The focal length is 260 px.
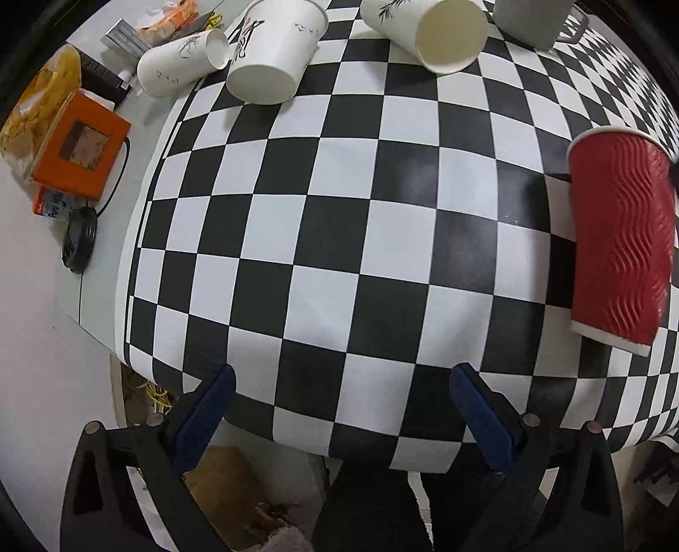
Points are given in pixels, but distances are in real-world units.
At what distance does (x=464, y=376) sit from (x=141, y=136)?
37.9 centimetres

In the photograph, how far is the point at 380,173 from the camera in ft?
0.480

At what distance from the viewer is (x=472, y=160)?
5.35 inches

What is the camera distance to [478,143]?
0.445ft

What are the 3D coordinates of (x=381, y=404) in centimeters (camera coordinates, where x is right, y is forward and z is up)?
(2.3, 13.8, -6.6)

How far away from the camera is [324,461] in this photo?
0.514 metres

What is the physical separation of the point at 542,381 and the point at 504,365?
3.4 cm

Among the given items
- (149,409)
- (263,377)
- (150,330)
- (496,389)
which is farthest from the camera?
(149,409)

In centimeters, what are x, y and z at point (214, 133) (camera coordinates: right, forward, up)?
(-10.7, 17.4, 13.1)

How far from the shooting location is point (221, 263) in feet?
0.533

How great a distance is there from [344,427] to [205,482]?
523 mm

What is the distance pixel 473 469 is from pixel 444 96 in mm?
257

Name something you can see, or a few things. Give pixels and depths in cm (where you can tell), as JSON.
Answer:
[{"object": "checkered tablecloth", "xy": [322, 237], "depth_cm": 15.0}, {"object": "orange box", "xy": [80, 148]}, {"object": "red ribbed paper cup", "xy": [619, 237]}, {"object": "grey mug", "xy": [530, 16]}]

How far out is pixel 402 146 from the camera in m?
0.145

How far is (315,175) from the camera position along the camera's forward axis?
15.4 centimetres

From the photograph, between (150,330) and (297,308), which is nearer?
(297,308)

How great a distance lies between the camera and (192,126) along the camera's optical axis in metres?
0.182

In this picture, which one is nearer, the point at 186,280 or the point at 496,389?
the point at 496,389
